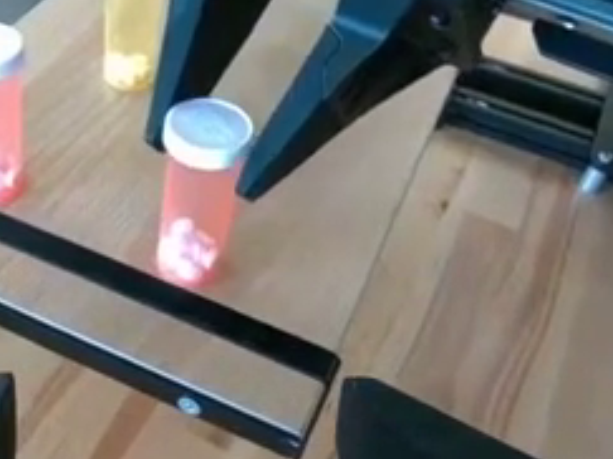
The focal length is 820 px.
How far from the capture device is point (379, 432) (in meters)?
0.096

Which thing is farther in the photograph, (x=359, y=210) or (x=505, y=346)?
(x=505, y=346)

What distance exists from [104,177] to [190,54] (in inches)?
2.82

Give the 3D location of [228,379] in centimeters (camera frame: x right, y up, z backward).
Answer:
(-2.4, -4.6, -25.2)

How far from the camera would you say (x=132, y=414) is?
403mm

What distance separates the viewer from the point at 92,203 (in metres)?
0.297

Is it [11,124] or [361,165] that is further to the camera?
[361,165]

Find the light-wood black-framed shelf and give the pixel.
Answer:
[66, 293]

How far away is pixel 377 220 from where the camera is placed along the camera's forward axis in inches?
12.57

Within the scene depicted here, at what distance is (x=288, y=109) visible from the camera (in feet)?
0.810

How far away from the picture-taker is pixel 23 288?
0.260 m

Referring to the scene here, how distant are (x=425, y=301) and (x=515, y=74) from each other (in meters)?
0.242

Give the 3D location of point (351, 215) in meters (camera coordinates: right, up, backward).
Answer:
(0.015, 0.005, -0.318)

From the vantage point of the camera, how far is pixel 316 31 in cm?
40.4

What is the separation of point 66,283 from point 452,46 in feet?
0.463

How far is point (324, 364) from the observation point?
0.225 meters

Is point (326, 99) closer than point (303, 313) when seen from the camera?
Yes

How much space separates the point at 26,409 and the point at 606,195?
415 mm
